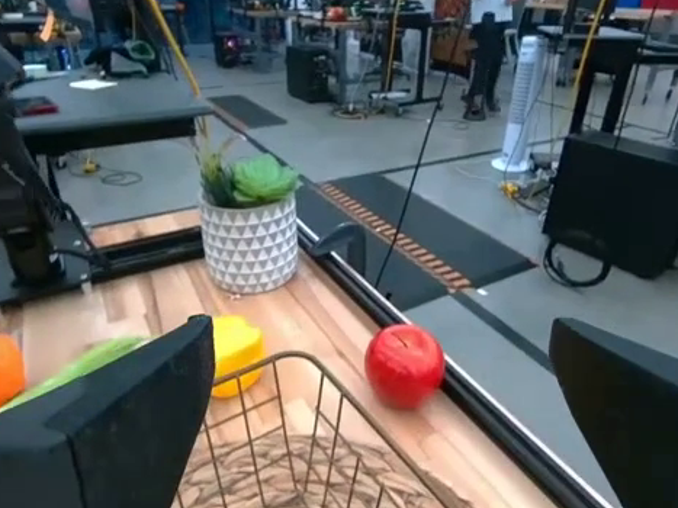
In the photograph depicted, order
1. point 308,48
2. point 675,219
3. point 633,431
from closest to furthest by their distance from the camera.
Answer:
point 633,431 → point 675,219 → point 308,48

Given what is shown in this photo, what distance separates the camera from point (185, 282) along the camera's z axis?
0.67 meters

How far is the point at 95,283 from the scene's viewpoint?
657 millimetres

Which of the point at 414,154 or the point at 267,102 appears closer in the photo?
the point at 414,154

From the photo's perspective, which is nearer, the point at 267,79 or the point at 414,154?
the point at 414,154

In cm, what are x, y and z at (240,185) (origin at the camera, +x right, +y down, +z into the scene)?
(-12.4, -8.7, 59.2)

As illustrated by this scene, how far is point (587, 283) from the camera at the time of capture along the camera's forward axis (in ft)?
6.90

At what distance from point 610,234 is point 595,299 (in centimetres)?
38.4

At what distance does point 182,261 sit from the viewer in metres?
0.71

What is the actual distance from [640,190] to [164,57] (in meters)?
2.00

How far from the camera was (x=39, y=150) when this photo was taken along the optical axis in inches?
33.71

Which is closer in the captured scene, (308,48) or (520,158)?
(520,158)

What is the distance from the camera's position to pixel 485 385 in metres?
1.58

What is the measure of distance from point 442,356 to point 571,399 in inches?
14.88

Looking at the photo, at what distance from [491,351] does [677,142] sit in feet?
4.90

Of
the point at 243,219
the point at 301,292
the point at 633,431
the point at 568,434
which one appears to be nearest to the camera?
the point at 633,431

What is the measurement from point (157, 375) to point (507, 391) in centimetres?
165.8

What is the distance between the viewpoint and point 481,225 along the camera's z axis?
2681 millimetres

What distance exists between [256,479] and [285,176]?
0.36 m

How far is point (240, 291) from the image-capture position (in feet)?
2.08

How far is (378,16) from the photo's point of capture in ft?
14.71

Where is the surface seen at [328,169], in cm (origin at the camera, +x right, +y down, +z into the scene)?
(-7.1, -60.6, 335.6)

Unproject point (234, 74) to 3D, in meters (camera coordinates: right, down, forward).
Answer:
(-1.284, -2.207, 5.779)
